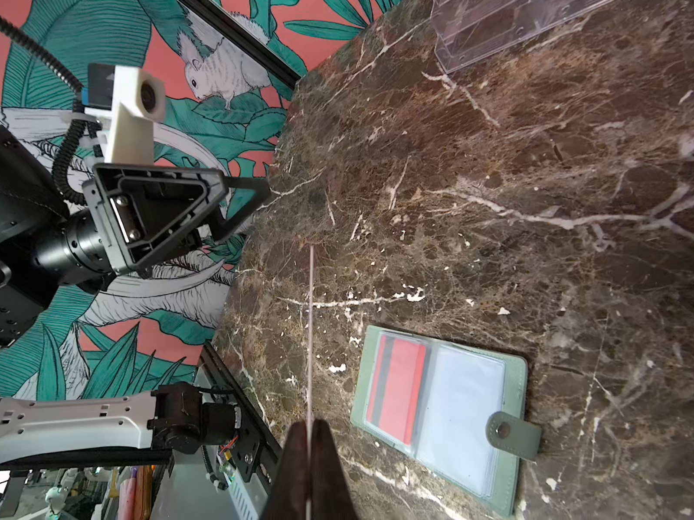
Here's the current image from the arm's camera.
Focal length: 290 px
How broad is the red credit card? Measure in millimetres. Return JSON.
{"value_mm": 51}
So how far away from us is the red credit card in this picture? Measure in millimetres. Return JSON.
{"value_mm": 295}
